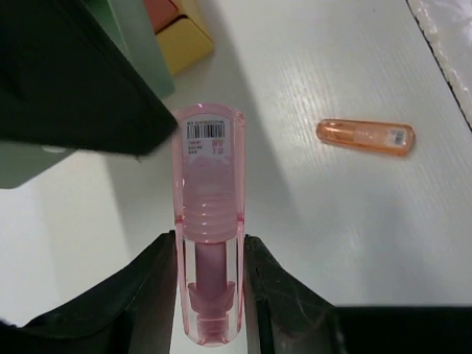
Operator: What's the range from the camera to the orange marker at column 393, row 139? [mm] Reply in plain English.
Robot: The estimated depth of the orange marker at column 393, row 139 from the camera is 355mm.
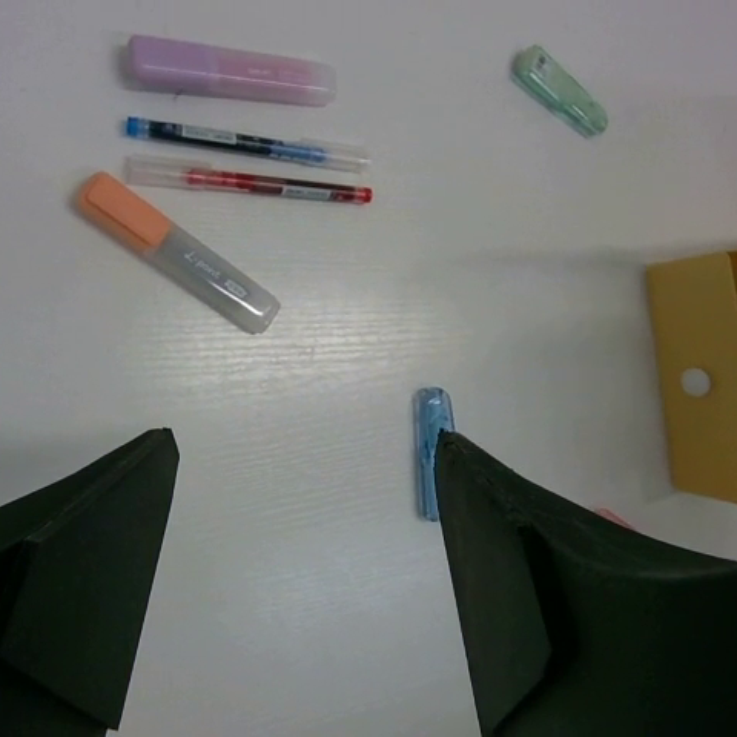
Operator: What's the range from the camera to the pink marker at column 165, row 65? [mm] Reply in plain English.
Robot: The estimated depth of the pink marker at column 165, row 65 from the camera is 309mm.
